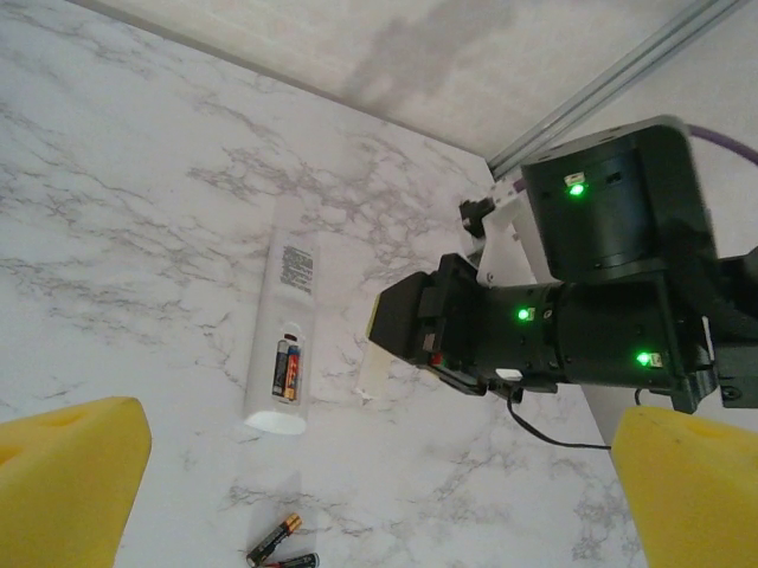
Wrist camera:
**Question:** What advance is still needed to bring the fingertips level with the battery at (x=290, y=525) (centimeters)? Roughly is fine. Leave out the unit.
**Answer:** 13

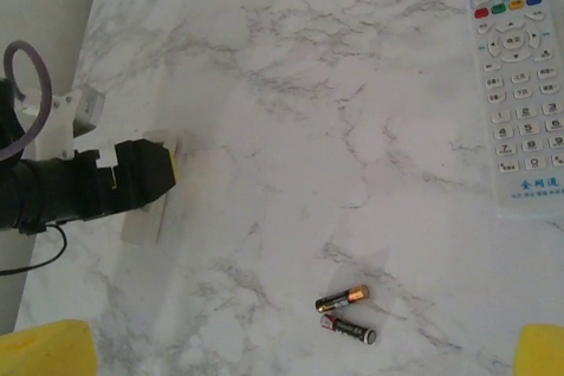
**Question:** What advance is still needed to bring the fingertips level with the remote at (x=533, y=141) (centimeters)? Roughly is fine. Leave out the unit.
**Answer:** 18

